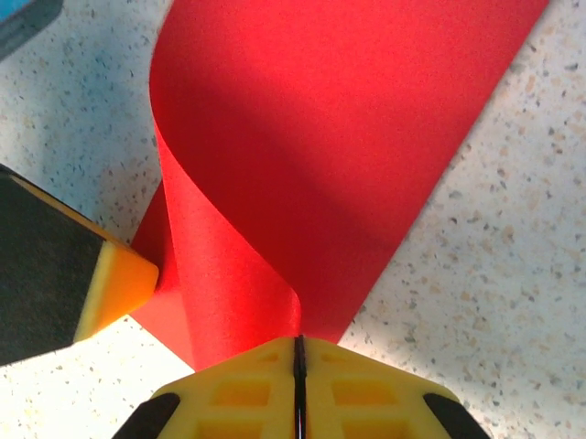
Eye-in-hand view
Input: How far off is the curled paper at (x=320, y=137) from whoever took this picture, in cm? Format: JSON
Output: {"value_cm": 13.0}
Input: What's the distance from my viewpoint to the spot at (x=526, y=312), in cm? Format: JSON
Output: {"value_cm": 11.0}
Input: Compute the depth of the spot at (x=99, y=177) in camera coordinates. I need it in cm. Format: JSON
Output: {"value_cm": 16.5}
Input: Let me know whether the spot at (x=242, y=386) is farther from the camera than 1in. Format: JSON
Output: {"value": true}
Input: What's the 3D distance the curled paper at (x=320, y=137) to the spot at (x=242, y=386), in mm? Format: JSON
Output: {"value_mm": 90}
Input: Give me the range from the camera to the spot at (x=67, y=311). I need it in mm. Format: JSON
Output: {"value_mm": 112}
